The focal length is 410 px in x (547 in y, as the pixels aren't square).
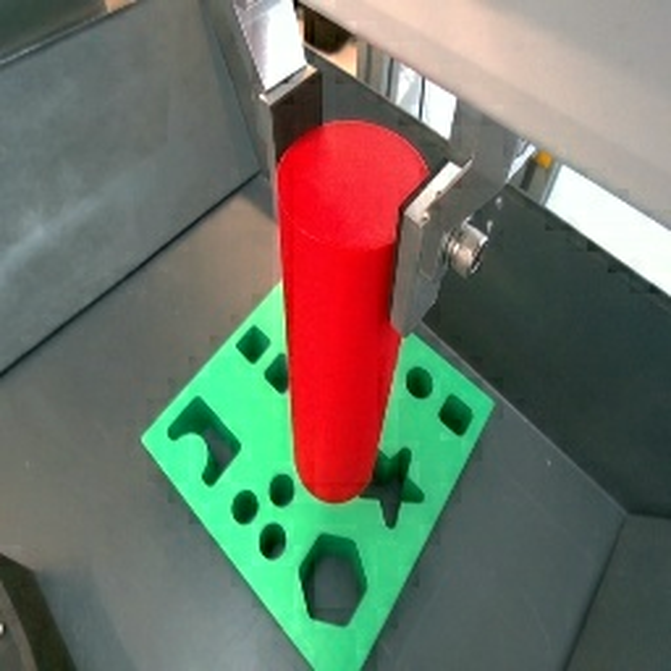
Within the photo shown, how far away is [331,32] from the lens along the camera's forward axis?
4.527ft

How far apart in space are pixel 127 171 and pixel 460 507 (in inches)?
19.15

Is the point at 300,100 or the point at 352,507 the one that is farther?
the point at 352,507

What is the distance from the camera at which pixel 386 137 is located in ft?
0.487

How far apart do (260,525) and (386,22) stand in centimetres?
30.7

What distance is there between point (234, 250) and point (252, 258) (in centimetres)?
2.7

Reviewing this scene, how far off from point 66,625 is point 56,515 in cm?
7.8

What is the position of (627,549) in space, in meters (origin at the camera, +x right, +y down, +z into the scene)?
(0.268, 0.143, 0.362)

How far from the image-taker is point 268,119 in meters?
0.136

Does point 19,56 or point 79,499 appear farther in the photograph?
point 19,56

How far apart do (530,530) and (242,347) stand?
31.0 cm

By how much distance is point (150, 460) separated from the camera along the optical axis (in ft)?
1.344

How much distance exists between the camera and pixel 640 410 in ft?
1.144

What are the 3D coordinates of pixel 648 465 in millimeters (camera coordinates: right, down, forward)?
(286, 87, 361)

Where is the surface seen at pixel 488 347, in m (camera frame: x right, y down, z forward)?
(0.173, 0.010, 0.438)

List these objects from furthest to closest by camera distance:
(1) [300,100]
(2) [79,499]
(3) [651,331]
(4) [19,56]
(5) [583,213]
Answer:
1. (5) [583,213]
2. (4) [19,56]
3. (2) [79,499]
4. (3) [651,331]
5. (1) [300,100]

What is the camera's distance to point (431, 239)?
0.372ft

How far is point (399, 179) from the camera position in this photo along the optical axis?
13.7cm

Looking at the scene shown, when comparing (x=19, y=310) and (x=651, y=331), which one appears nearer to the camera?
(x=651, y=331)

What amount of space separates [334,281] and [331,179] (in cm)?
2.6

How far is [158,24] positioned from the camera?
20.76 inches

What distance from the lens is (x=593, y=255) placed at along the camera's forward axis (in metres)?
0.332

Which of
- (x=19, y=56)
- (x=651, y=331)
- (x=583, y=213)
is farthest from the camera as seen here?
(x=583, y=213)
